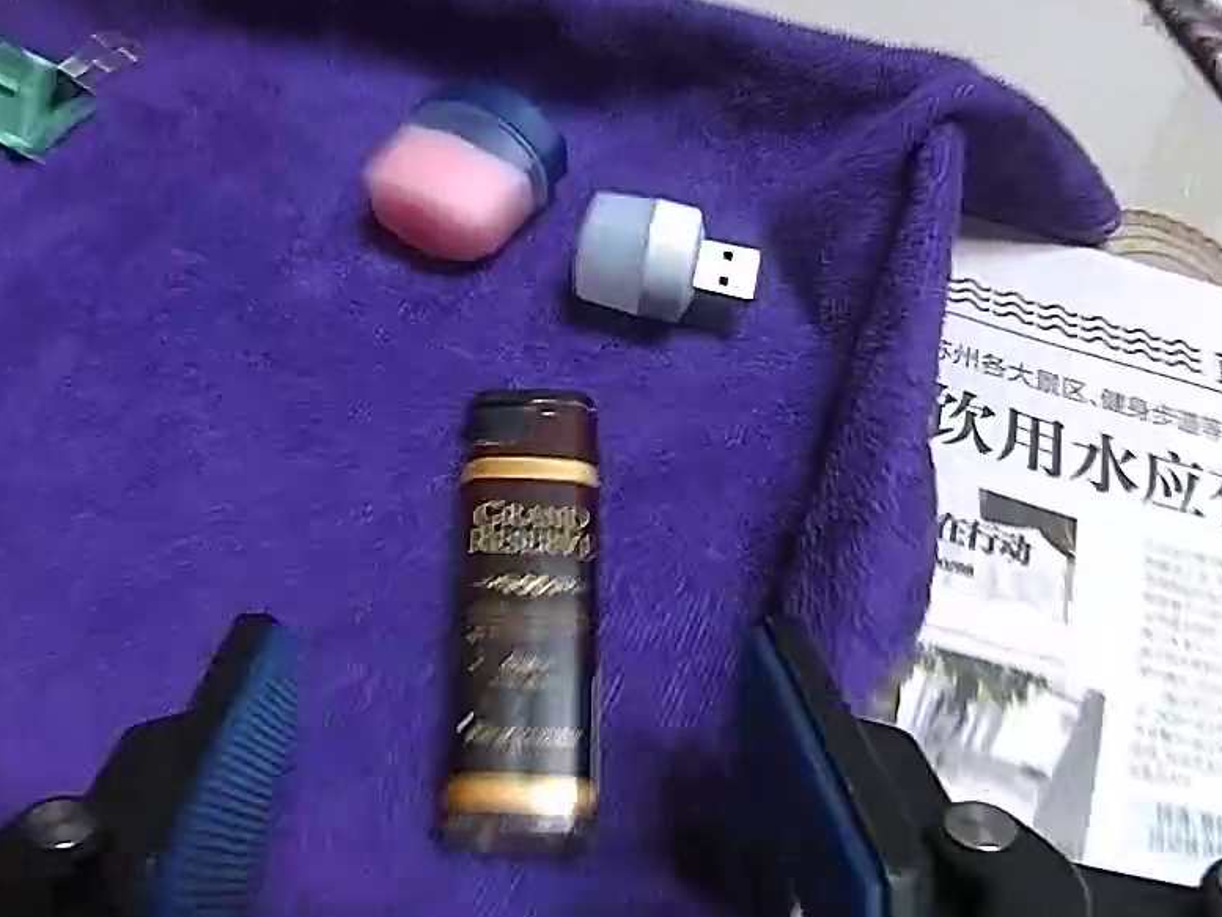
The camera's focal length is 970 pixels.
Width-wise, the dark tube comes in at 2.2 cm.
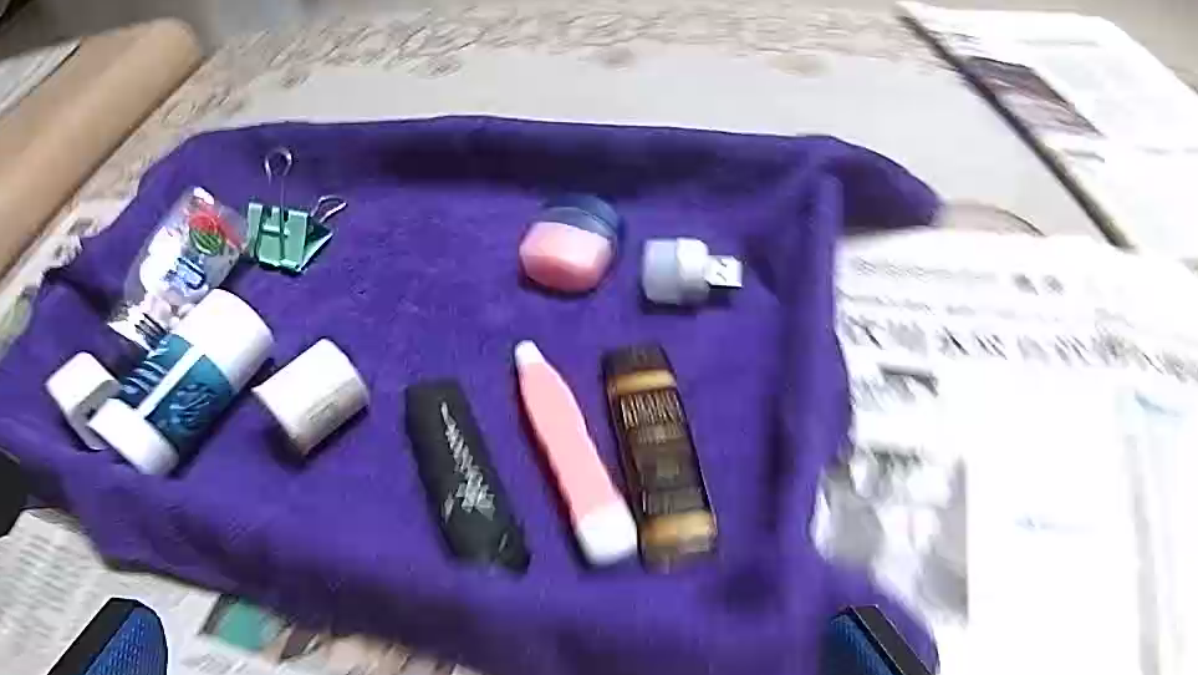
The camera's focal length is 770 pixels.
Width-wise, the white jar comes in at 3.4 cm.
